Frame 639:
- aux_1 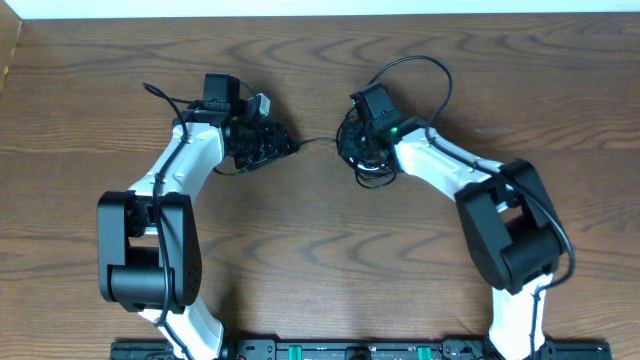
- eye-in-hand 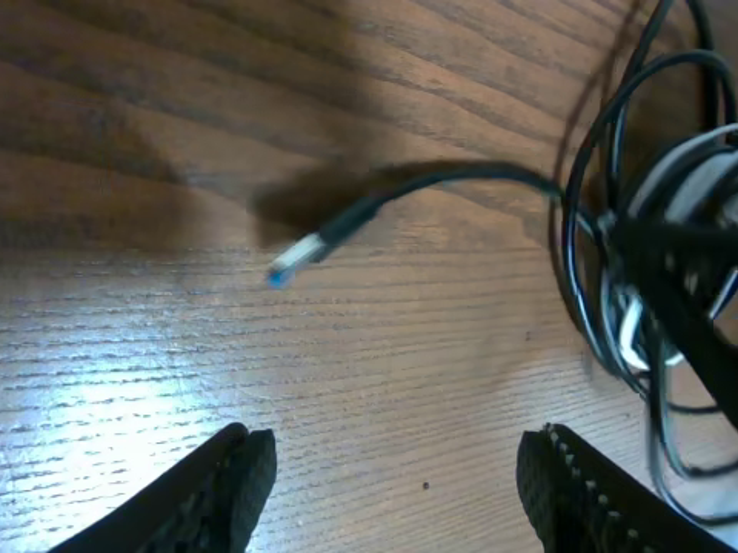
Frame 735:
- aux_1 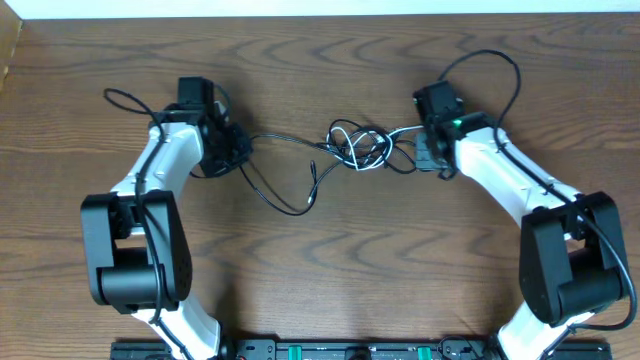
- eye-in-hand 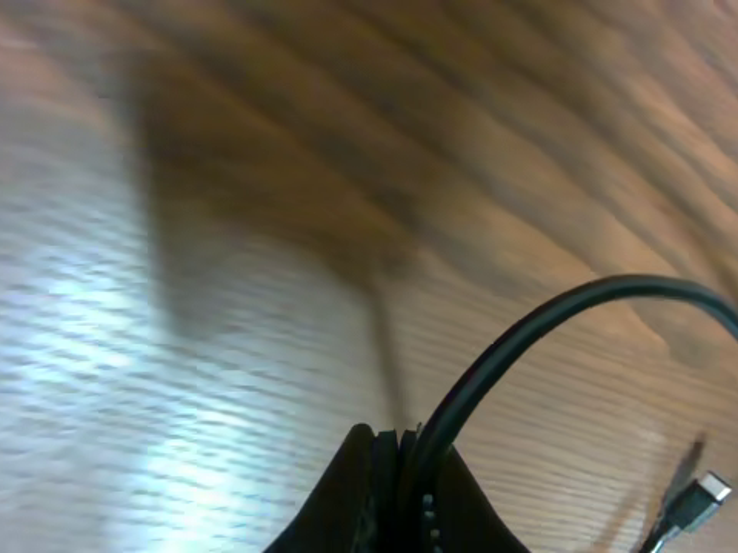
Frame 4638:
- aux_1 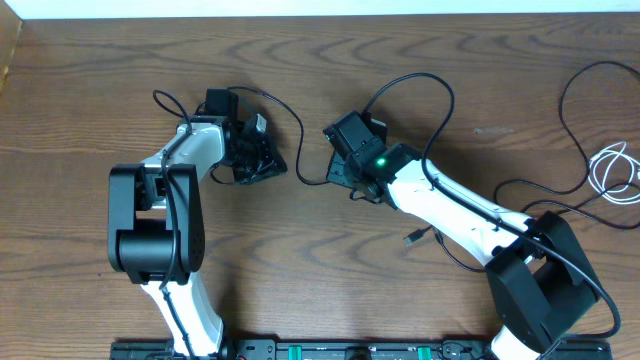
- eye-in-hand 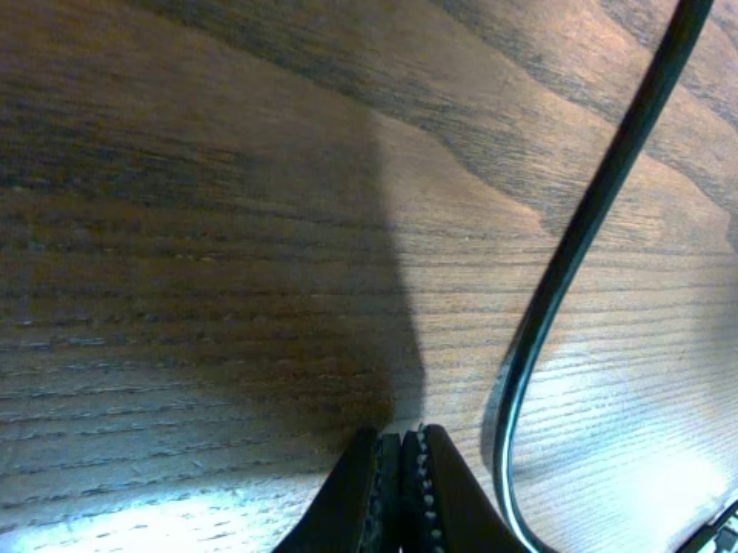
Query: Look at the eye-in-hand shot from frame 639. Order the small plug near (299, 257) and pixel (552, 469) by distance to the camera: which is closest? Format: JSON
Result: {"value": "pixel (552, 469)"}
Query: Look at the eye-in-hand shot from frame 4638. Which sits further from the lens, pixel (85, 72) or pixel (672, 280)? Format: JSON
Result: {"value": "pixel (672, 280)"}
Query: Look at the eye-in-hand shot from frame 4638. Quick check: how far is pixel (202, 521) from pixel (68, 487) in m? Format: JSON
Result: {"value_m": 0.023}
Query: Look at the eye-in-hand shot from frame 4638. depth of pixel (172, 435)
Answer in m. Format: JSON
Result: {"value_m": 0.074}
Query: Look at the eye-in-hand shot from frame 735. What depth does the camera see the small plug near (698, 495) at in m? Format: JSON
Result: {"value_m": 0.181}
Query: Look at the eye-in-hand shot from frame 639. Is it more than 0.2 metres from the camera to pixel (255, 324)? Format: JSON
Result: {"value": false}
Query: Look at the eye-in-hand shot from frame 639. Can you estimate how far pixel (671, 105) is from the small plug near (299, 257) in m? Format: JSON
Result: {"value_m": 0.179}
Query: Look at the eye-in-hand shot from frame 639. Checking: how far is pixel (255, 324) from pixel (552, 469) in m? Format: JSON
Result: {"value_m": 0.089}
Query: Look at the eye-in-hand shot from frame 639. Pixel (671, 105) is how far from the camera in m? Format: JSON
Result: {"value_m": 0.208}
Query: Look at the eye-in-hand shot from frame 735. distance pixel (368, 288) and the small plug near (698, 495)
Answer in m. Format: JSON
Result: {"value_m": 0.160}
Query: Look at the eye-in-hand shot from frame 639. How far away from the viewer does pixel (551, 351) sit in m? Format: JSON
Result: {"value_m": 0.210}
